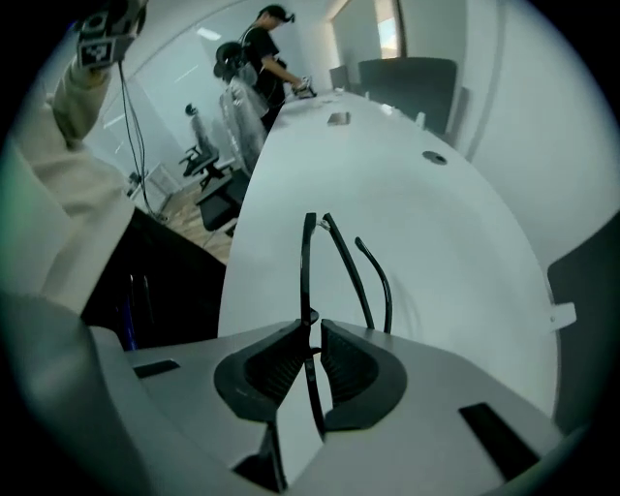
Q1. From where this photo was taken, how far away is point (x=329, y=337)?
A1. The depth is 86 millimeters.

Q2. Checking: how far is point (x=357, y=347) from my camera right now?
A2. Its depth is about 64 millimeters.

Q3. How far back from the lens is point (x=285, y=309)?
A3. I'd say 183 millimeters.

